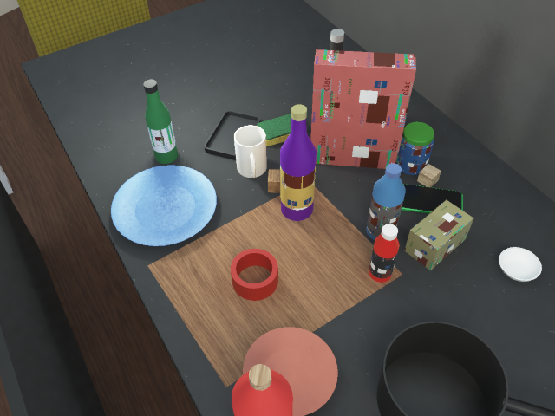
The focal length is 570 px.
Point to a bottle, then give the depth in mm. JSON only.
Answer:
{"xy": [384, 254], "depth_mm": 1124}

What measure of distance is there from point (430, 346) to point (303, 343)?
0.777 feet

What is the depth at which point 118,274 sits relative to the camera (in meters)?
2.202

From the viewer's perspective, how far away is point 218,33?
71.02 inches

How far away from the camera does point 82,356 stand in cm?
198.1

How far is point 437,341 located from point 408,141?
1.576 ft

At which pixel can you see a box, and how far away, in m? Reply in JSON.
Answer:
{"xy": [360, 107], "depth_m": 1.271}

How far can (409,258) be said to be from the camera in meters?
1.239

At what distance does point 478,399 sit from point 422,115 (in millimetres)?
773

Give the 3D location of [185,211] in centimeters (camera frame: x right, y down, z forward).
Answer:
(-21.8, 0.7, 132.8)

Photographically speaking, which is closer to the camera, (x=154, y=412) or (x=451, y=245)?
(x=451, y=245)

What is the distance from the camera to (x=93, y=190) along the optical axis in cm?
138.0

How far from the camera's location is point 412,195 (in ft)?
4.409

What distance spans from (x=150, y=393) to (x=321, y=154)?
1054 millimetres

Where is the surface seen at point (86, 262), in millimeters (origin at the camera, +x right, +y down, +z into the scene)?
(-769, 218, 2241)

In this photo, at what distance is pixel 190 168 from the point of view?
139.4 centimetres

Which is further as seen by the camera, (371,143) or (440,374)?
(371,143)

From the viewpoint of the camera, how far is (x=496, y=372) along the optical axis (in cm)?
97.9

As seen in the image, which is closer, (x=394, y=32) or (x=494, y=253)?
(x=494, y=253)

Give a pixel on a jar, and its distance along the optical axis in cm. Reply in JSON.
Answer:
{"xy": [415, 147], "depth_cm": 132.3}
